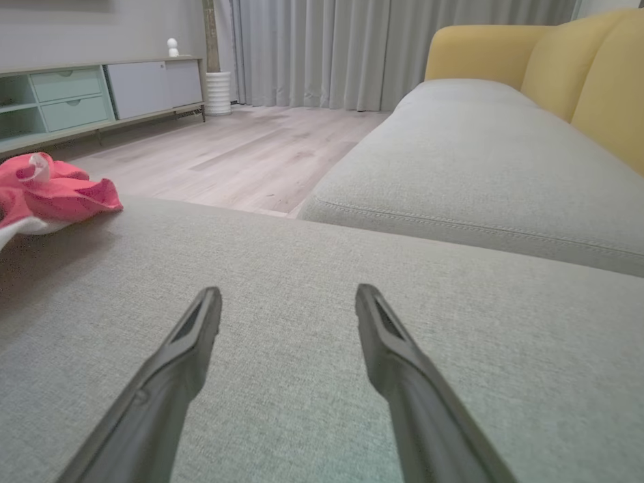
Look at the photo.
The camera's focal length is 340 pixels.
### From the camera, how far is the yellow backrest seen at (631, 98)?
0.87 m

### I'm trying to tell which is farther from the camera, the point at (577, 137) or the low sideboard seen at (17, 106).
the low sideboard seen at (17, 106)

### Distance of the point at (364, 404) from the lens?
0.15 m

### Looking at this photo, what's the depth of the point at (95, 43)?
2.19 m

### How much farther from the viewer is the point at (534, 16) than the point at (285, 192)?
1.42 m

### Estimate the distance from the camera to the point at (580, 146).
0.75 m

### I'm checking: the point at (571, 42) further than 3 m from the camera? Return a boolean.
false

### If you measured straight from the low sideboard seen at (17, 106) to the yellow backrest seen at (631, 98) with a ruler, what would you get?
2.45 m

